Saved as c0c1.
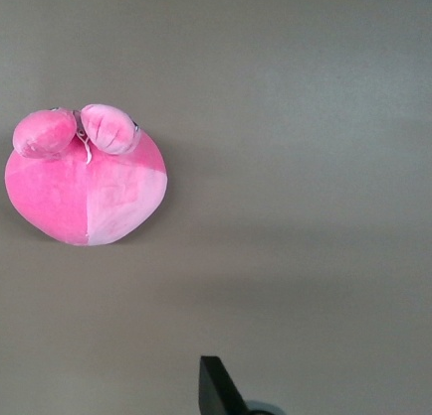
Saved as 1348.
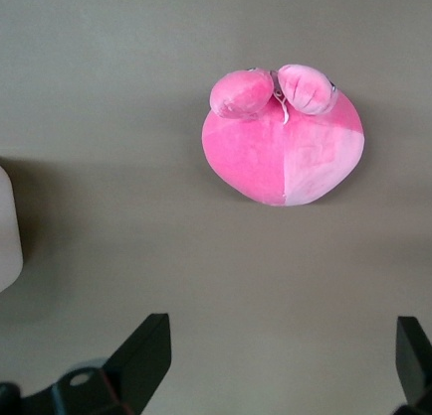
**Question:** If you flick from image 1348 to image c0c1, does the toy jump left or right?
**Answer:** left

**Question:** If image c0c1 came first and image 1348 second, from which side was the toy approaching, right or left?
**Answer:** left

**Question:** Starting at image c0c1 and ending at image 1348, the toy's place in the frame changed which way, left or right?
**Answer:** right

